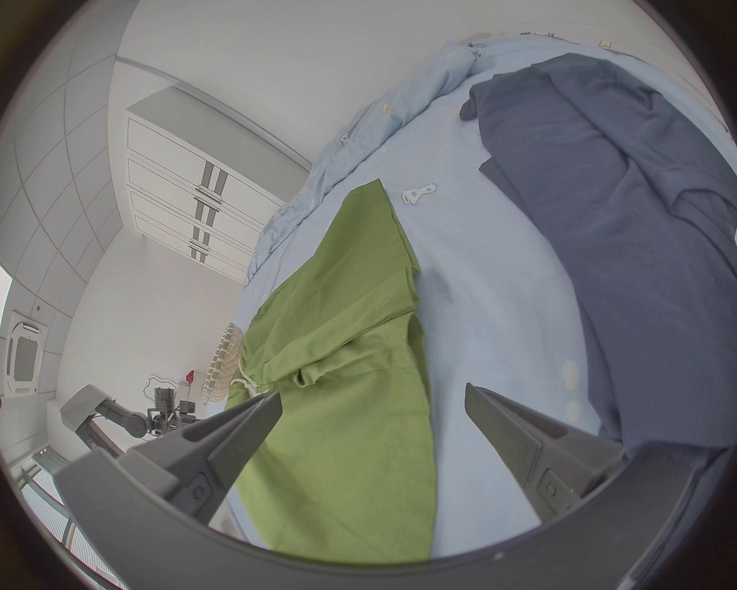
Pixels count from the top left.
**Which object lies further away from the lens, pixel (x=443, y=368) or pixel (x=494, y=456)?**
pixel (x=443, y=368)

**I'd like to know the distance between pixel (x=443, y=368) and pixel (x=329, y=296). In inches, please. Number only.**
7.4

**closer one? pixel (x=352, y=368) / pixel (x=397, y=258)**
pixel (x=352, y=368)

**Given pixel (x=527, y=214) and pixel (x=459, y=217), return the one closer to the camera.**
pixel (x=527, y=214)

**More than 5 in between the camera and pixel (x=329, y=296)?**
yes

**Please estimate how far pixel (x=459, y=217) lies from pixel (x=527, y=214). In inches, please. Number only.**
2.6

